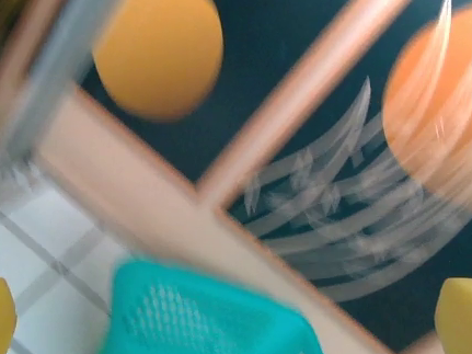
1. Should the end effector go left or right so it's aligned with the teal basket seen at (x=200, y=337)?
left
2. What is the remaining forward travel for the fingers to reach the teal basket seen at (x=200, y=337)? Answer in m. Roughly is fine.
0.28 metres
